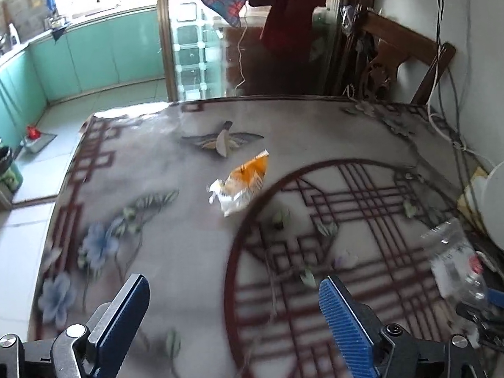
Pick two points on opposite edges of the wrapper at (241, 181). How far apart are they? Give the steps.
True size ≈ 4.4 cm
Opposite edges: (234, 169), (252, 199)
Size in pixels = sqrt((252 - 234)^2 + (199 - 169)^2) = 35 px
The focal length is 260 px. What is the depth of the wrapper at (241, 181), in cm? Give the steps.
Depth = focal length * true size / size in pixels = 260 * 4.4 / 35 = 32.7 cm
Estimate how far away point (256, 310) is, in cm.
24.7
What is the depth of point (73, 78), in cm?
195.3
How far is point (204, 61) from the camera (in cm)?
92.2
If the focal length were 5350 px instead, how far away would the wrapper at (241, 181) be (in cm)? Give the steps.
Depth = focal length * true size / size in pixels = 5350 * 4.4 / 35 = 672.6 cm
